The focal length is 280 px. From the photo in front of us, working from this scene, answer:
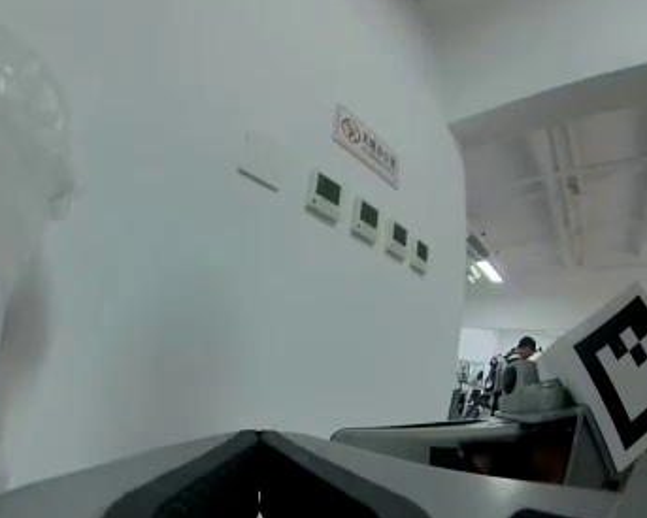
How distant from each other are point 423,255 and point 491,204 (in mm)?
3856

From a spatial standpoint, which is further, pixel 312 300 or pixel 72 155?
pixel 312 300

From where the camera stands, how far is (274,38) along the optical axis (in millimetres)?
570

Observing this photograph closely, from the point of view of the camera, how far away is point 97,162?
0.306 metres

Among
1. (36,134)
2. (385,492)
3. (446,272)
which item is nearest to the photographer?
(385,492)

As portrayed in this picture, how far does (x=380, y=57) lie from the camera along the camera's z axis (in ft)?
2.934

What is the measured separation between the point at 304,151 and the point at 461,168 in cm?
95.0

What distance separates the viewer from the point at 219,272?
1.377 feet

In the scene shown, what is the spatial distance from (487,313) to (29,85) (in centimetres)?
652.8

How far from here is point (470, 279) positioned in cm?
502.3

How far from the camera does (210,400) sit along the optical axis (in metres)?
0.380

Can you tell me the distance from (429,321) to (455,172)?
670 millimetres

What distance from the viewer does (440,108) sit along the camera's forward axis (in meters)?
1.198

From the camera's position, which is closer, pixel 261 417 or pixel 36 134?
pixel 36 134

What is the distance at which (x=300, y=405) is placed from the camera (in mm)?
502

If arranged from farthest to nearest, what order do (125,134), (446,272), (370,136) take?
(446,272)
(370,136)
(125,134)

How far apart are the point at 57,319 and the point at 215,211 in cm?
27.9

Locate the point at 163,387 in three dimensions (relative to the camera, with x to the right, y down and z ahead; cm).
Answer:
(-22.2, 18.2, 33.3)

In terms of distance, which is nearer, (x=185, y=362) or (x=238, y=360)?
(x=185, y=362)

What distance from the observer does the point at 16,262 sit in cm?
14.6

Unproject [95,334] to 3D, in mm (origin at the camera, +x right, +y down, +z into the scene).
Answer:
(-290, 93, 280)

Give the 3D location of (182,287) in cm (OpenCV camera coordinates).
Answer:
(-20.3, 3.9, 37.4)
